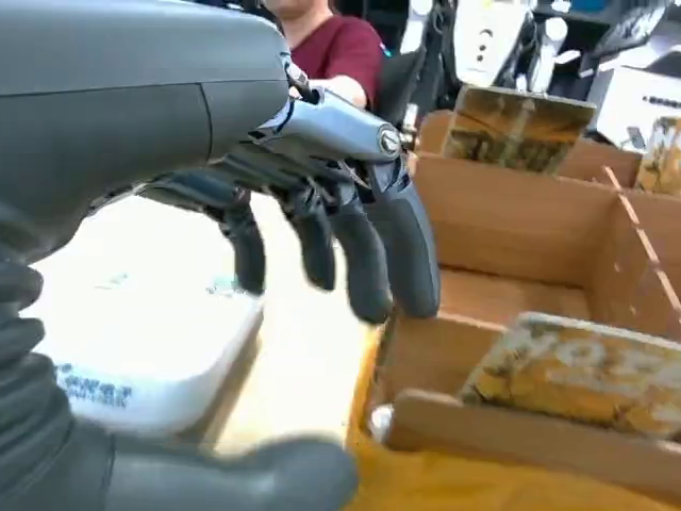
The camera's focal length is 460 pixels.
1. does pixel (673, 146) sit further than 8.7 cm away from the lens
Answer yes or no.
Yes
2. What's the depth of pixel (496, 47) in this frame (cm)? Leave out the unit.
164.6
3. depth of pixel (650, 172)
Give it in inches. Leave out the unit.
8.5
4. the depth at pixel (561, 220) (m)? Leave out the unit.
0.214
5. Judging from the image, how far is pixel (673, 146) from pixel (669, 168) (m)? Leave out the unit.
0.010
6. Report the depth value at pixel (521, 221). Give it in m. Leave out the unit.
0.218
